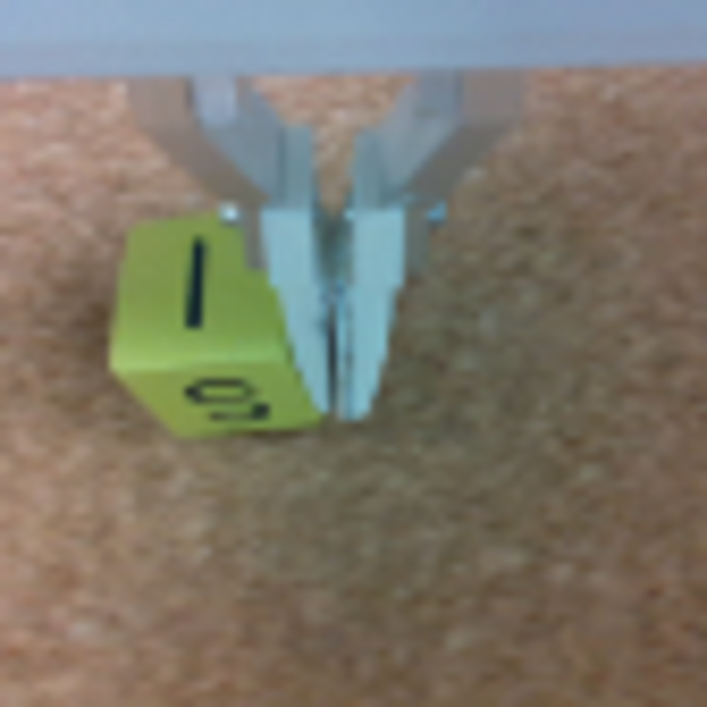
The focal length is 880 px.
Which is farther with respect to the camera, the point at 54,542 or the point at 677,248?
the point at 677,248

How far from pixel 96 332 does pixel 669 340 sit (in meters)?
0.133

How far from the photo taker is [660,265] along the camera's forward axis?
0.706ft

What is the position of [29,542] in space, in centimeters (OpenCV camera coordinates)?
(-6.9, 3.9, 18.6)

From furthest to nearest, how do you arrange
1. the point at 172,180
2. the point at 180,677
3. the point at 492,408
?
the point at 172,180 > the point at 492,408 > the point at 180,677

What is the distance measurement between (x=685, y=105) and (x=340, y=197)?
0.096 m

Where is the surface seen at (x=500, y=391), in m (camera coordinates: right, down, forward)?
(0.031, 0.008, 0.201)

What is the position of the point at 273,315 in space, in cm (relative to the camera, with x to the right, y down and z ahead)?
(-1.8, -0.8, 17.9)

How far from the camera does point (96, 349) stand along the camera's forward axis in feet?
0.673

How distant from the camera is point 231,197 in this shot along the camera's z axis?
0.465 ft

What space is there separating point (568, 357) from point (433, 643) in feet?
0.234

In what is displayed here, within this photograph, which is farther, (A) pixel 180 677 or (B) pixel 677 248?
(B) pixel 677 248

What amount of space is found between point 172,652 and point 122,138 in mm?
131

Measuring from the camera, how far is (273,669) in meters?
0.175

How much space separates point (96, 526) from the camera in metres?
0.187

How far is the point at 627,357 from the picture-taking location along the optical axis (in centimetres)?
20.4

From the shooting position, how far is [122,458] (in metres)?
0.194

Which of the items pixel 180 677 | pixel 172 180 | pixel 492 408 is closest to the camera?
pixel 180 677

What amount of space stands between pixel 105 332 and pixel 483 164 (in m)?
0.104

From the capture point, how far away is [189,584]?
18.2 centimetres

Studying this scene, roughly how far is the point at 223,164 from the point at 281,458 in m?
0.080

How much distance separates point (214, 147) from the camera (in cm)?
12.8

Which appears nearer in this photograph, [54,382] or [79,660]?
[79,660]
